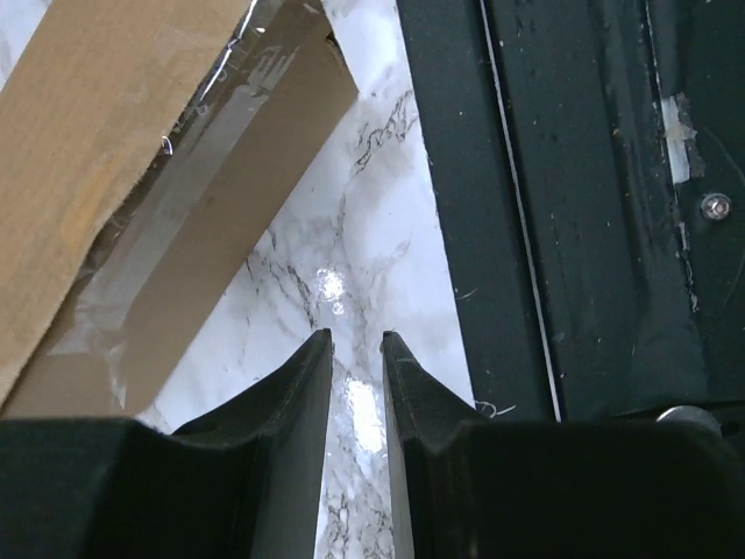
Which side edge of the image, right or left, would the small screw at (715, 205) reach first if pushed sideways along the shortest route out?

Right

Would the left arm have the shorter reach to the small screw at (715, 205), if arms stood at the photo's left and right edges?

No

